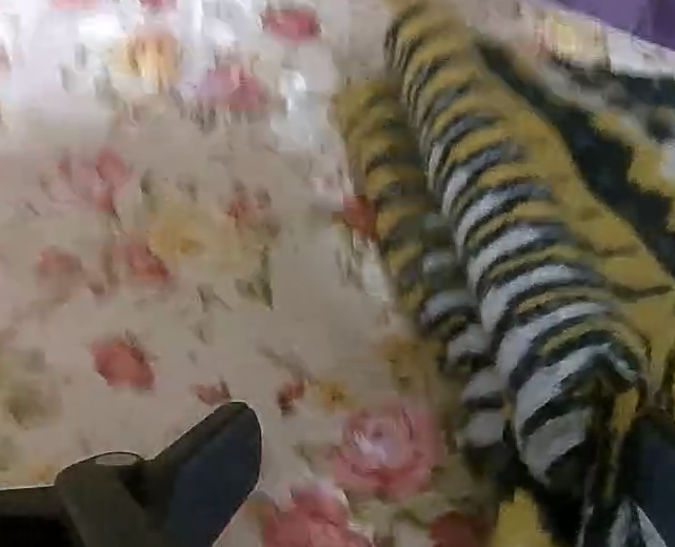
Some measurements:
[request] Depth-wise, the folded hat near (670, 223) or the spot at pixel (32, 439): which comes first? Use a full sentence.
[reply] From the camera's viewpoint, the closer of the folded hat near (670, 223) and the spot at pixel (32, 439) is the spot at pixel (32, 439).
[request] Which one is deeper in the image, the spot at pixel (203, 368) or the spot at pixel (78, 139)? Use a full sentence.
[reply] Out of the spot at pixel (78, 139) and the spot at pixel (203, 368), the one further from the camera is the spot at pixel (78, 139).
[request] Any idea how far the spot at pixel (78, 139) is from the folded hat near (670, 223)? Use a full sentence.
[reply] The distance of the spot at pixel (78, 139) from the folded hat near (670, 223) is about 0.161 metres.
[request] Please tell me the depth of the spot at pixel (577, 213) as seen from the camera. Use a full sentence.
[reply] From where the picture was taken, the spot at pixel (577, 213) is about 0.169 metres away.
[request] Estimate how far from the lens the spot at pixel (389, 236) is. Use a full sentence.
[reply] The spot at pixel (389, 236) appears at a camera distance of 0.210 metres.
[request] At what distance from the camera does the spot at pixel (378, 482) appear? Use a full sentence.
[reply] The spot at pixel (378, 482) has a depth from the camera of 0.167 metres.
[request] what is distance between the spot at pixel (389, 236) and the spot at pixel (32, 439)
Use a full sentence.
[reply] The direct distance between the spot at pixel (389, 236) and the spot at pixel (32, 439) works out to 0.106 metres.
